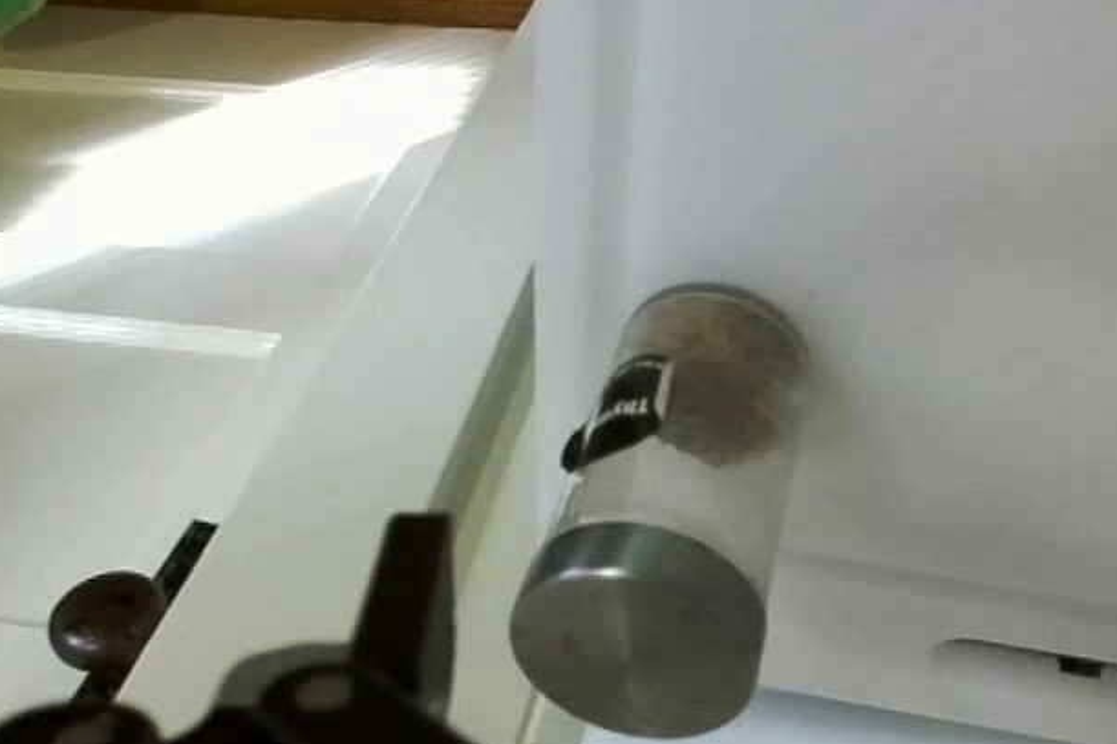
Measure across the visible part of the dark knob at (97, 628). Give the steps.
Real size ≈ 5.3 cm
Opposite edges: (74, 668), (131, 572)
Size in the image = √((131 - 74)² + (668 - 572)²) = 112 px
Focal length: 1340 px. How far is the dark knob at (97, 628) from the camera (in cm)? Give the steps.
Distance from the camera = focal length · real size / size in the image = 1340 · 5.3 / 112 = 63.4 cm
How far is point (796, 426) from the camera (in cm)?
29.1
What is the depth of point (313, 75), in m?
1.347
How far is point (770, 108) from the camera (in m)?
0.266
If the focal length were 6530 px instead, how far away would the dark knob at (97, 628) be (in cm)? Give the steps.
Distance from the camera = focal length · real size / size in the image = 6530 · 5.3 / 112 = 309.0 cm
